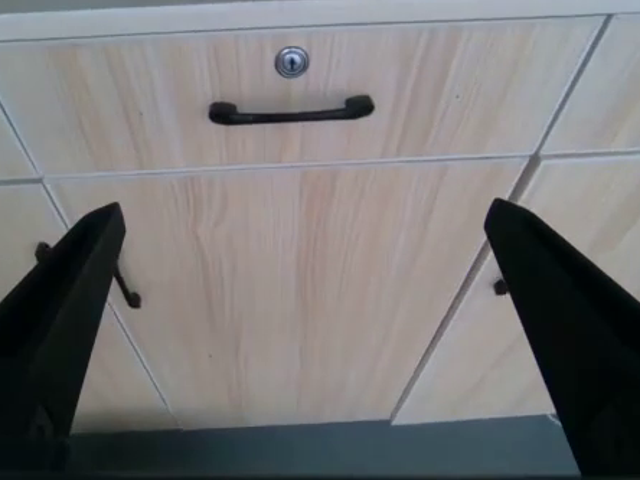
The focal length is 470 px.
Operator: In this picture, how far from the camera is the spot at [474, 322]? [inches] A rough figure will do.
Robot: 31in
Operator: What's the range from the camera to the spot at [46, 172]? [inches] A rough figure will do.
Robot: 16in
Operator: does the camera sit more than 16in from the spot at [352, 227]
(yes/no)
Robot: yes
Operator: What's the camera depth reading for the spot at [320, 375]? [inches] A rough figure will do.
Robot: 36in
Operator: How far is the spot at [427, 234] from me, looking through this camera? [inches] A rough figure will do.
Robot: 23in
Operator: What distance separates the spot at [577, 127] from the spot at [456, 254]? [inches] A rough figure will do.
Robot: 8in
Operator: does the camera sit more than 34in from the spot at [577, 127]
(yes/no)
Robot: no
